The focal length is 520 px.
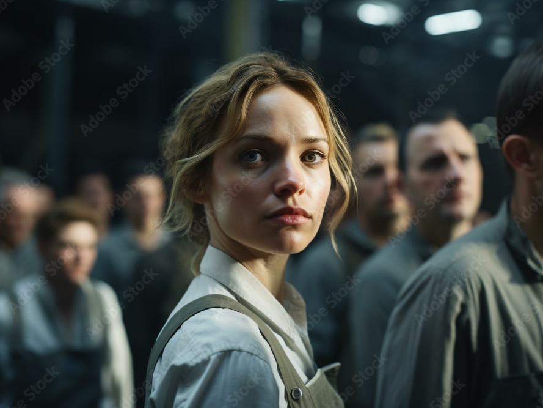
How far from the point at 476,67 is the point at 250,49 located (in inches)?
75.5

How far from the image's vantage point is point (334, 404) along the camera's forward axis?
104 cm

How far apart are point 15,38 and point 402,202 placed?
204 inches

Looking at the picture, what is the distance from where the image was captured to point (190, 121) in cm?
107

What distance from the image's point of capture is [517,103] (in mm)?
1324

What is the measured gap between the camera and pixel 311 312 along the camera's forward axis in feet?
8.51

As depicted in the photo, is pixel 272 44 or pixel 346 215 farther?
pixel 272 44

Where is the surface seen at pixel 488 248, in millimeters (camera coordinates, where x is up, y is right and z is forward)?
(-114, 552, 1331)

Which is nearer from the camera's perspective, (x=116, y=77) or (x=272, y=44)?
(x=272, y=44)

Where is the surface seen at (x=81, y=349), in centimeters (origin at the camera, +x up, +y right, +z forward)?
(-67, -88, 243)

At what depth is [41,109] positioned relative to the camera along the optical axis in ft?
20.2

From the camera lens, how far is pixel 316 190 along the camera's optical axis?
102cm

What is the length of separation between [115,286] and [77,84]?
348 cm

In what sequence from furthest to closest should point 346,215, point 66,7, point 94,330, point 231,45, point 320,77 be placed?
point 66,7
point 231,45
point 346,215
point 94,330
point 320,77

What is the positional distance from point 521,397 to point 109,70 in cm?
610

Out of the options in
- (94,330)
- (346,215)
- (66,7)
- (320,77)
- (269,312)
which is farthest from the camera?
(66,7)

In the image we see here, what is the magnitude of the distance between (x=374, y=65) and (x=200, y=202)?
470cm

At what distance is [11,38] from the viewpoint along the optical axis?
5.98 metres

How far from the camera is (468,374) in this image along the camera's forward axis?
1242 mm

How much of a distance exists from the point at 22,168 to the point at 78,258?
4030mm

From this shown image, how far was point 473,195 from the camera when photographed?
2.13 meters

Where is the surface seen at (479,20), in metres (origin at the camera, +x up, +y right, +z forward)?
(1.39, 1.58, 3.97)

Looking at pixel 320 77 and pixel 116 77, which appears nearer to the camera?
pixel 320 77
